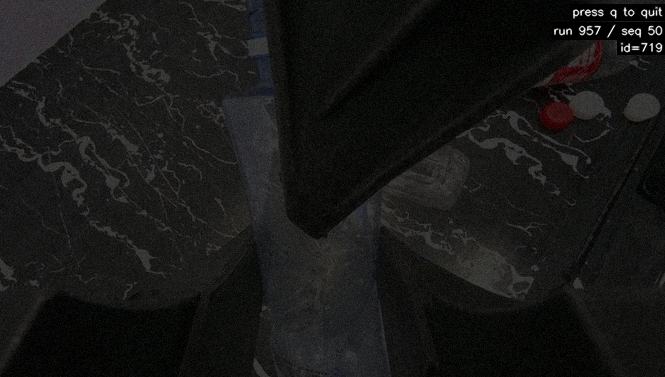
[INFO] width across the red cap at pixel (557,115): 4cm
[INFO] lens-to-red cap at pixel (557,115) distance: 39cm
